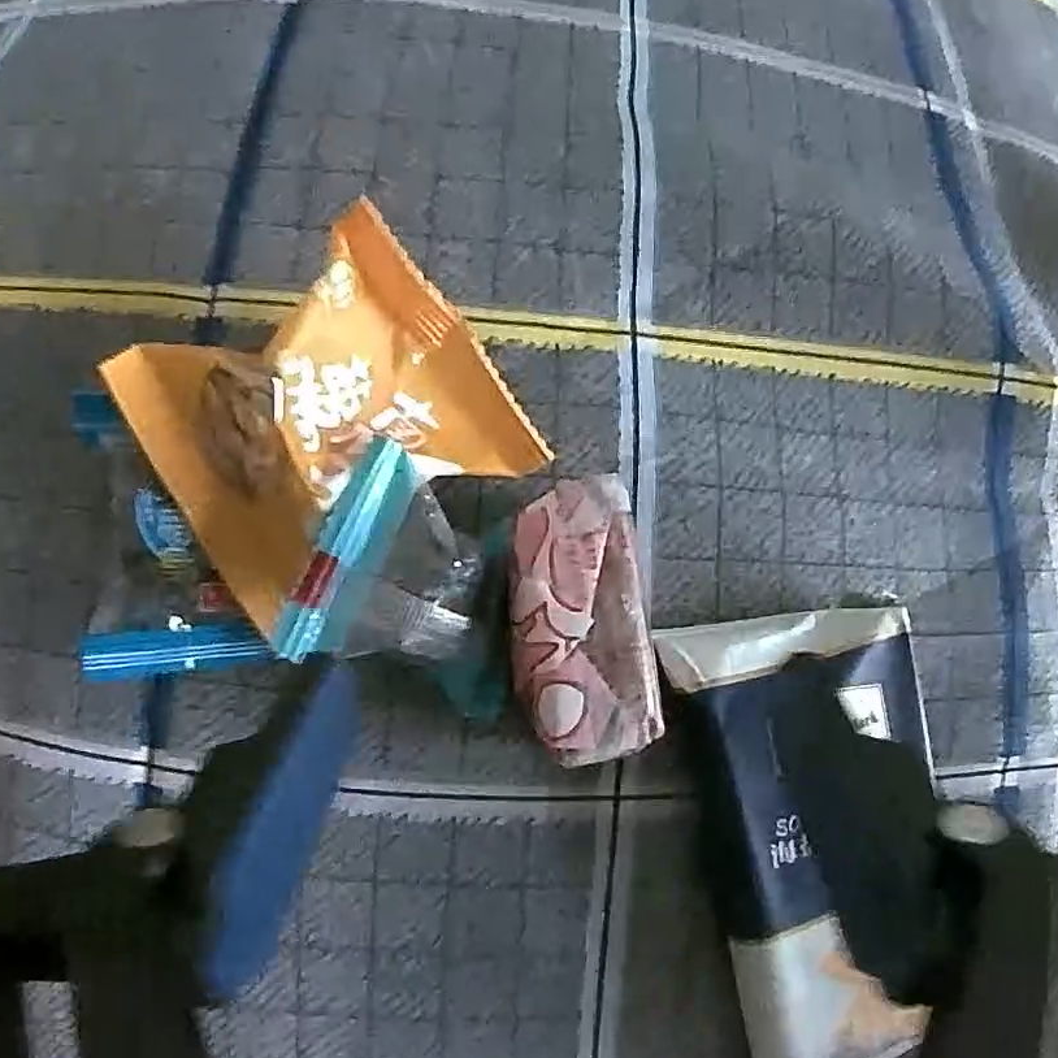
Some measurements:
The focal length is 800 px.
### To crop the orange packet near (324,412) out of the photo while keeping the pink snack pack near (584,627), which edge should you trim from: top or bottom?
Top.

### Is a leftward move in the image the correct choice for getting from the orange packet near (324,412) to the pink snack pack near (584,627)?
No.

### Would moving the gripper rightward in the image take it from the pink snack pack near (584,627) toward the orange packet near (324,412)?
No.

